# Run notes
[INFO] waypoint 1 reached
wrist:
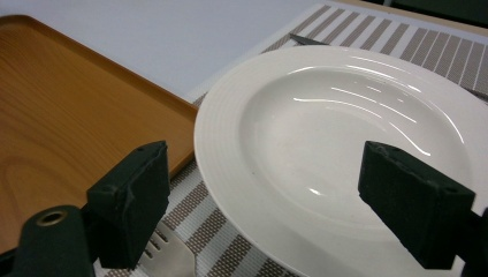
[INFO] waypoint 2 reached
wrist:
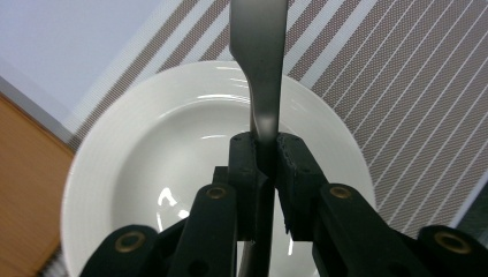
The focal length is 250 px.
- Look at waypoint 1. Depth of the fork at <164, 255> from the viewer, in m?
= 0.147
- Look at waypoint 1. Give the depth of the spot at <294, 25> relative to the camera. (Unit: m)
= 0.348
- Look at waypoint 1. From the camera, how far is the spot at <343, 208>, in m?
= 0.160
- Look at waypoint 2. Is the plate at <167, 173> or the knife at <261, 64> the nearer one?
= knife
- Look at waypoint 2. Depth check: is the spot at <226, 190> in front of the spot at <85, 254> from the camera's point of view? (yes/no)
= Yes.
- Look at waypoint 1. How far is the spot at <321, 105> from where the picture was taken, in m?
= 0.224
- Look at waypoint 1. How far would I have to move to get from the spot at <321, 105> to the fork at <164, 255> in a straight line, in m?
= 0.171
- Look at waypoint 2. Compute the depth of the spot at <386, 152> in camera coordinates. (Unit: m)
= 0.201
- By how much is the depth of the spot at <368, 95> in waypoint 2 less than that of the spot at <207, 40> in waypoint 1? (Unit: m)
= 0.116
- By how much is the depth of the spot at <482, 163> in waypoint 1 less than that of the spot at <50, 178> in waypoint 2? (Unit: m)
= 0.051
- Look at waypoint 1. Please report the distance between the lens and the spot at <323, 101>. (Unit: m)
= 0.226
